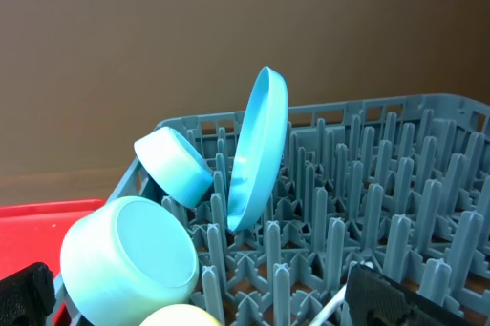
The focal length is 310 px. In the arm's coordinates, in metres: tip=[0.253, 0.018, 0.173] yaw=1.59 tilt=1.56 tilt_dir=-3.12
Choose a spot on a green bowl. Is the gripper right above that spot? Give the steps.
Green bowl: pixel (131, 266)
Where the gripper would land: below the image
Offset right in the image ≈ -0.058 m
Offset up in the image ≈ 0.094 m
Image right, in the arm's axes = (cos(yaw), sin(yaw)) = (cos(1.59), sin(1.59)) = (-0.019, 1.000)
Image up, in the arm's axes = (-sin(yaw), cos(yaw)) = (-1.000, -0.019)
Move = offset right * image right + offset up * image up = -0.058 * (-0.019, 1.000) + 0.094 * (-1.000, -0.019) = (-0.093, -0.060) m
New position = tip + move = (0.253, 0.018) + (-0.093, -0.060) = (0.160, -0.042) m
Length of the move = sqrt((-0.093)^2 + (-0.060)^2) = 0.111 m
Lined up (within 0.02 m)? 0.111 >= 0.02, so no
